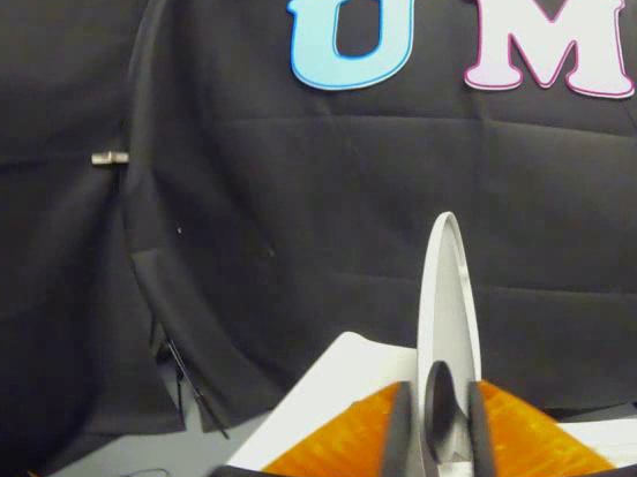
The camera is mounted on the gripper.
- If I'm looking through this camera, how far away is the black cloth wall near (297, 196)?
a: 792 millimetres b: 527 millimetres c: 234 millimetres d: 351 millimetres
- a
- Out of the point at (631, 439) and the point at (268, 146), which one is the farther away?
a: the point at (631, 439) b: the point at (268, 146)
- b
- Estimate how far from the lens the point at (584, 199) is.
a: 583 millimetres b: 349 millimetres
- a
- Tell me how far into the scene the point at (541, 33) sits, measured from the camera.
a: 268 millimetres b: 541 millimetres
- b
- Say whether the point at (226, 139) is located less than 480 millimetres from the camera that shot this.
a: Yes b: No
- b
- What's the range from the camera to the point at (563, 398)?
a: 400 millimetres b: 225 millimetres c: 711 millimetres
- c
- What is the depth value of the point at (193, 210)?
a: 1388 millimetres b: 900 millimetres
- b
